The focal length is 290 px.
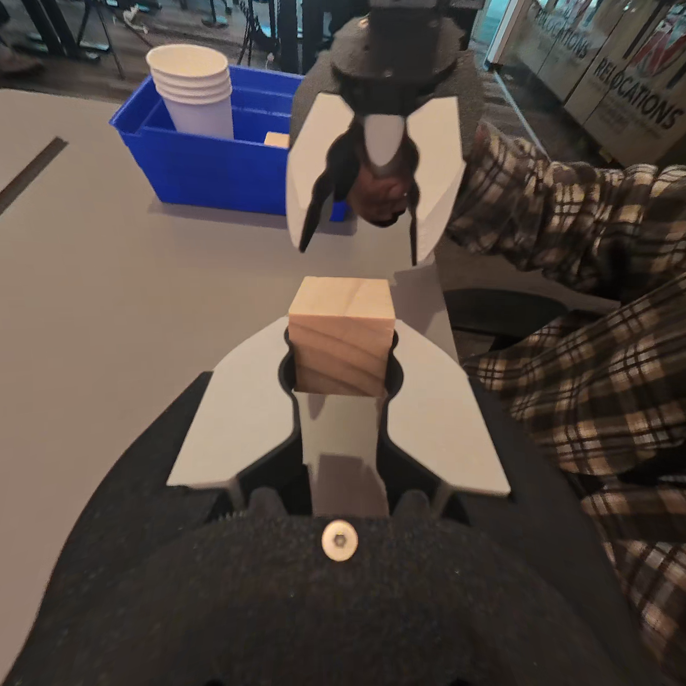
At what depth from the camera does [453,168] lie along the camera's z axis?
0.472 feet

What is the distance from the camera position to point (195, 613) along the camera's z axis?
41mm

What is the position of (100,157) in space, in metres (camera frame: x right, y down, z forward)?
(-0.378, -0.289, 0.448)

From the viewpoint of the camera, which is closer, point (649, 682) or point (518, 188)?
point (649, 682)

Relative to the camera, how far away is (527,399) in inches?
15.10

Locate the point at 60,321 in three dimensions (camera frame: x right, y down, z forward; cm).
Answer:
(-29.8, -2.3, 30.4)

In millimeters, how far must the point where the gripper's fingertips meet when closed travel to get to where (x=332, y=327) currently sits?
40

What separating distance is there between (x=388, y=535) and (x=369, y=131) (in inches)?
8.71

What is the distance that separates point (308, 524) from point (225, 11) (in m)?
4.76

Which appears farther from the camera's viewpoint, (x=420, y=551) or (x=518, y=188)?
(x=518, y=188)

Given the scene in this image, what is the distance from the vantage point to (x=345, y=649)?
0.126 feet

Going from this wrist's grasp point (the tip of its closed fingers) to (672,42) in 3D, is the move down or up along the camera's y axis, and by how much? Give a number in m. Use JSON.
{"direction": "up", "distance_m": 1.756}

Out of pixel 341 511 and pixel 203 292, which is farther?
pixel 203 292

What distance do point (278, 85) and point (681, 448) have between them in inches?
25.70

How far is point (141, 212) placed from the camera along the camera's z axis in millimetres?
399

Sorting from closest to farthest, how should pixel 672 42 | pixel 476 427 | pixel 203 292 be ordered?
pixel 476 427, pixel 203 292, pixel 672 42

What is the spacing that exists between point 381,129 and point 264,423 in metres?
0.20

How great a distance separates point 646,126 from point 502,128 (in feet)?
3.18

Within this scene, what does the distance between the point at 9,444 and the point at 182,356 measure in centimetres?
14.5

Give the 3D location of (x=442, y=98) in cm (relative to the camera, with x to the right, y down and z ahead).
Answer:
(5.4, -13.1, 15.4)

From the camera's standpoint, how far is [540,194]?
304mm

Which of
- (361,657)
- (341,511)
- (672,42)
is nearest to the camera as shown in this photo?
(361,657)

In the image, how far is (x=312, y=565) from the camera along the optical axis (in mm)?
46

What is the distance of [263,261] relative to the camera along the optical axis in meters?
0.38

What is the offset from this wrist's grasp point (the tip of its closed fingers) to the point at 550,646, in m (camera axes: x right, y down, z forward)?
(0.029, 0.051, -0.104)

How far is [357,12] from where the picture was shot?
1.37 m

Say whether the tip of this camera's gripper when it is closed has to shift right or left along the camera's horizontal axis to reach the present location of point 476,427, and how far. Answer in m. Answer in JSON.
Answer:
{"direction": "right", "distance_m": 0.036}
